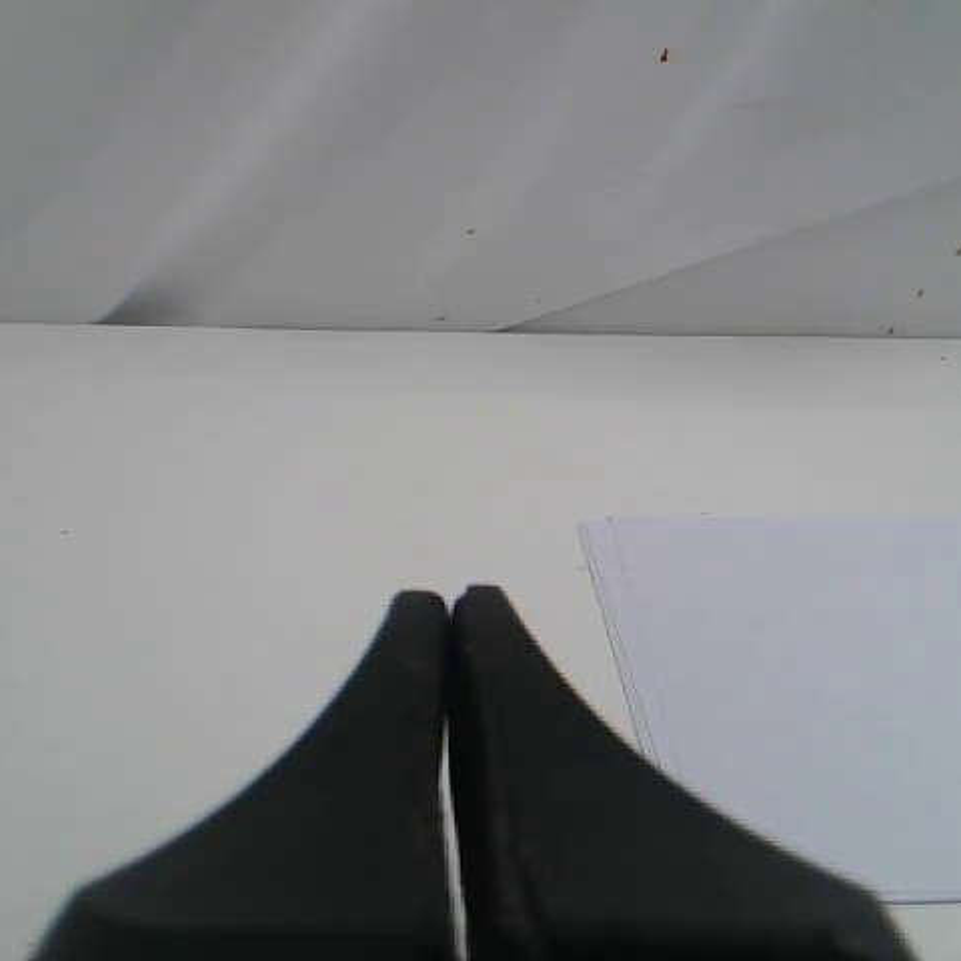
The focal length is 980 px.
Question: How far is the paper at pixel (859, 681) from the end of the gripper fingers, in centimeters? Roughly is fine.
Answer: 34 centimeters

